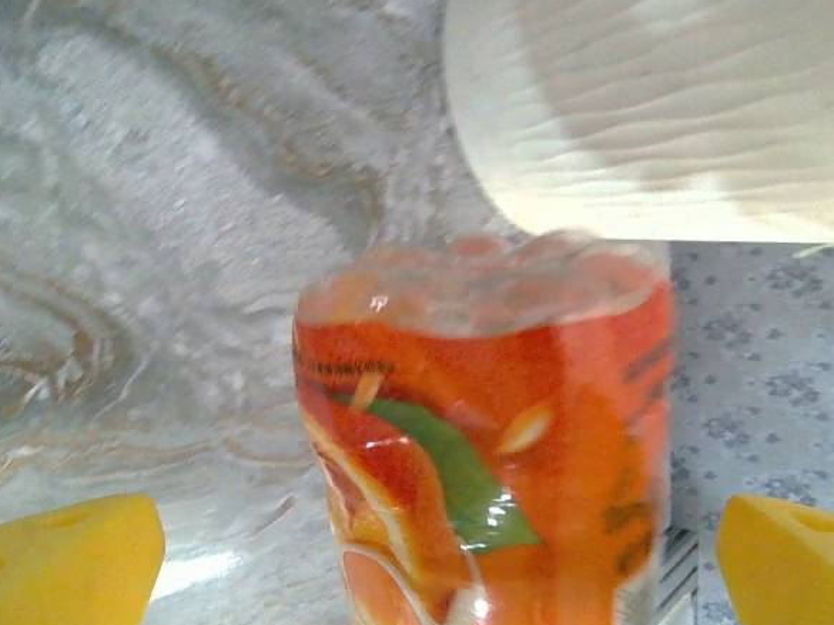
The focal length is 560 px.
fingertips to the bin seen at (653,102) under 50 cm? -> yes
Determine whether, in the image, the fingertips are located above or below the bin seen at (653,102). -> below
